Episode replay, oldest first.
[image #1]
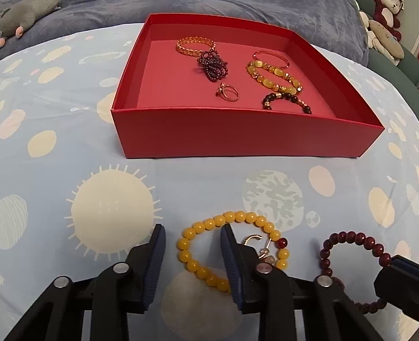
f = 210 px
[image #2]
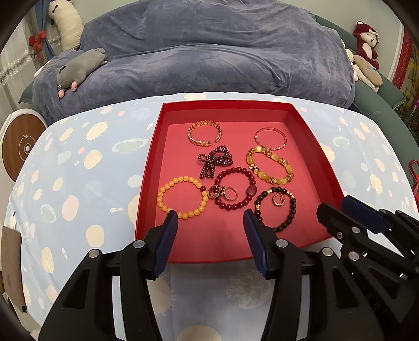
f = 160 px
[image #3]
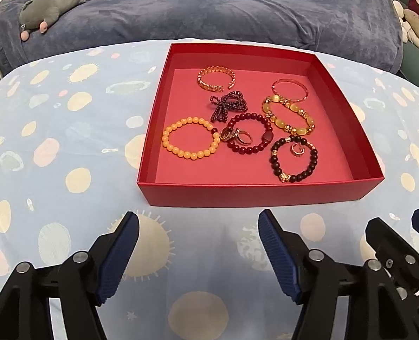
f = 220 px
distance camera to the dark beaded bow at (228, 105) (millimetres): 269
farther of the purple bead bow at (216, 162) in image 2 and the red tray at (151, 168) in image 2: purple bead bow
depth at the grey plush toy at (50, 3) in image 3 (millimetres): 575
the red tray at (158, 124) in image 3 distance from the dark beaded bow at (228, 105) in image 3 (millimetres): 95
